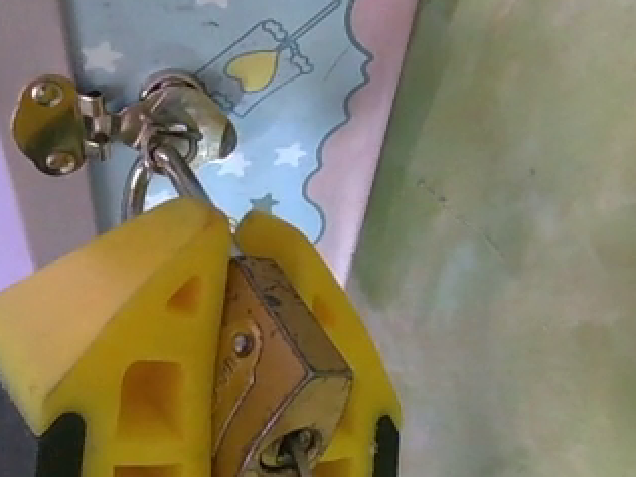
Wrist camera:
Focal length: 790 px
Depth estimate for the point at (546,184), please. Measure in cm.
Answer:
~12.8 cm.
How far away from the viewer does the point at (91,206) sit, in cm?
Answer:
~16.9 cm.
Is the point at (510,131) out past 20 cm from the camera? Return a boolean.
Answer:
False
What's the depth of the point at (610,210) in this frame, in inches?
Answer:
~4.4 in.
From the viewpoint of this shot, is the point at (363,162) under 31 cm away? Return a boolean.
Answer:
True
